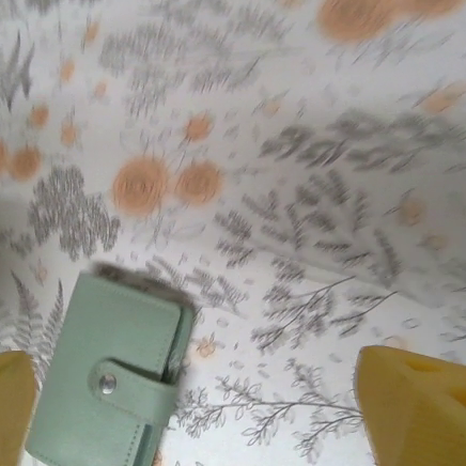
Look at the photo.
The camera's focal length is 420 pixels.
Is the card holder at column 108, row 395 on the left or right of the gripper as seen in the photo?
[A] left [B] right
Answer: A
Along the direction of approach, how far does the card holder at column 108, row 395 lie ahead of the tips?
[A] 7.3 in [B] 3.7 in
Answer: B
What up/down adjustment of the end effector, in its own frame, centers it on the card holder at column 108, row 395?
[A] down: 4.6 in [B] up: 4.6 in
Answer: A
